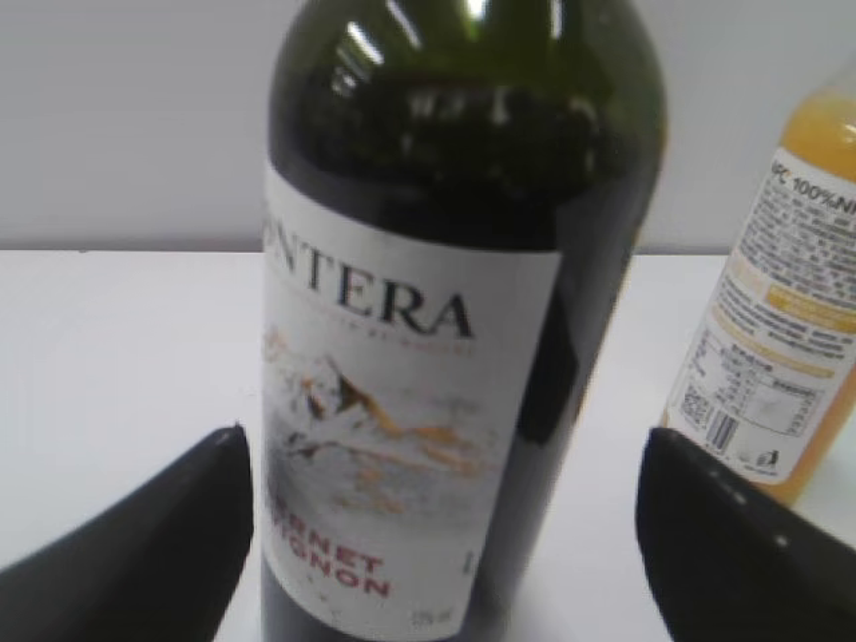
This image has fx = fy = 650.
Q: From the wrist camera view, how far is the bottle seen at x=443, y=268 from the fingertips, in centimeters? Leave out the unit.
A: 5.1
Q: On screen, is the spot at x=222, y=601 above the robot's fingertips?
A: no
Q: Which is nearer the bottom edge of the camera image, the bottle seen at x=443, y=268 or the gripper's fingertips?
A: the gripper's fingertips
